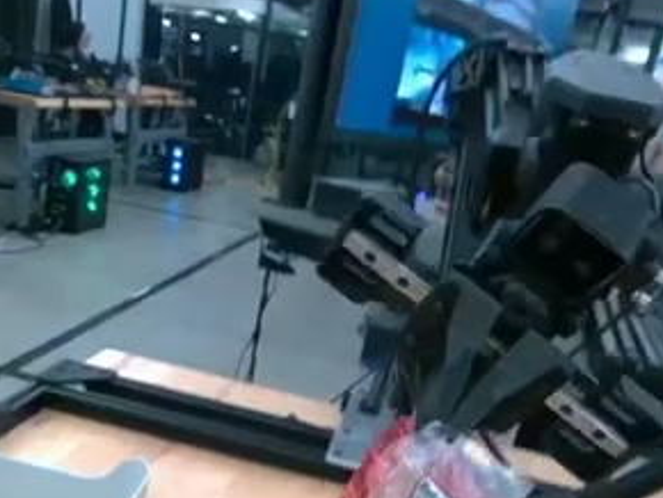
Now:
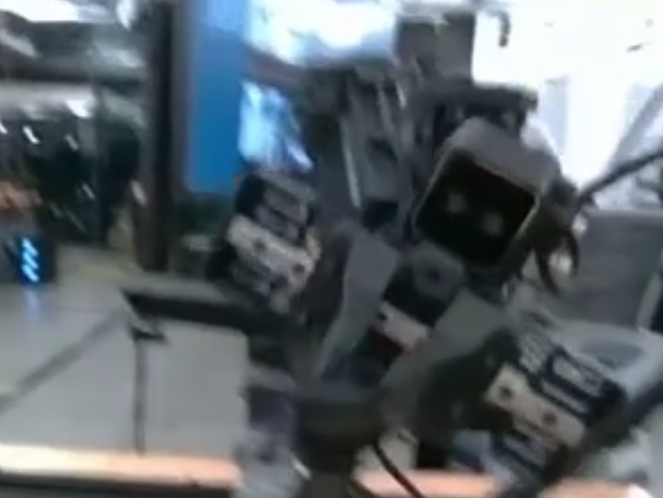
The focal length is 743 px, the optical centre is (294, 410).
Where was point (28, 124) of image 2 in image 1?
[194, 24]
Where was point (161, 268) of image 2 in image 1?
[299, 202]
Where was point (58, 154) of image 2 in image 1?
[219, 60]
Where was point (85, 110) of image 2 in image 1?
[252, 14]
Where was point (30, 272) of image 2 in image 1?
[176, 180]
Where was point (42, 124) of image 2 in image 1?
[207, 24]
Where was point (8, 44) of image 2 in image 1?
out of view
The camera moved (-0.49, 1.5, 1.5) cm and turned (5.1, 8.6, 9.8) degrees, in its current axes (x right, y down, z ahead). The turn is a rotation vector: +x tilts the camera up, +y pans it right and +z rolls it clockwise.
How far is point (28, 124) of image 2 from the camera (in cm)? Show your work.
Same point in image 1: (194, 24)
Lens distortion: small
Without the rotation = (194, 24) rotated by (-5.1, -8.6, -9.8) degrees = (25, 123)
Disparity in x = 25 - 28 = -3 px, too small to triangulate
Estimated depth: about 509.7 cm
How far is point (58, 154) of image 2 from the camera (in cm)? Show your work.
Same point in image 1: (219, 60)
Lens distortion: small
Without the rotation = (219, 60) rotated by (-5.1, -8.6, -9.8) degrees = (56, 155)
Disparity in x = 56 - 58 = -2 px, too small to triangulate
Estimated depth: about 521.3 cm
